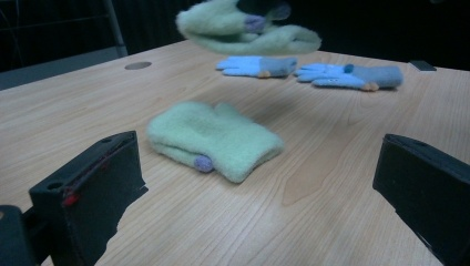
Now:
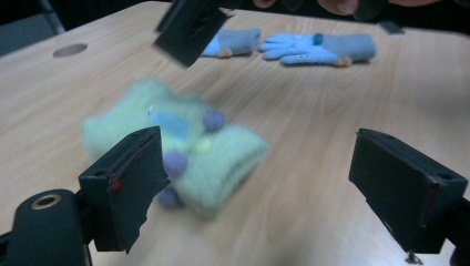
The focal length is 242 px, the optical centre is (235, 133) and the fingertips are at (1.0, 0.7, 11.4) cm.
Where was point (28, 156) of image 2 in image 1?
[98, 130]
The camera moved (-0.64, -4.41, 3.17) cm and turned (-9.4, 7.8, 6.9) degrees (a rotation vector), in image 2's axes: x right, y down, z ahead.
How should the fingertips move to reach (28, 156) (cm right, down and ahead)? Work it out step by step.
Same point in image 1: (98, 130)
Lens distortion: small
Corrected for the turn = (98, 130) rotated by (9.4, -7.8, -6.9) degrees = (47, 108)
Disparity in y = 108 - 156 = -48 px
Pixels from centre = 108 - 133 = -25 px
Depth = (focal length * move down - pixels from centre * move ahead) / disparity = (242 * (-4.41) - (-25) * 3.17) / (-48) = (-1067.22 - (-79.25)) / (-48) = -987.97 / (-48) = 20.6 cm
Right of the camera ≈ -17.9 cm
Down from the camera ≈ 2.0 cm
Offset = (right, down, depth) - fingertips = (-17.9, 2.0, 20.6) - (1.0, 0.7, 11.4) = (-18.9, 1.3, 9.2) cm
Between the fingers? no
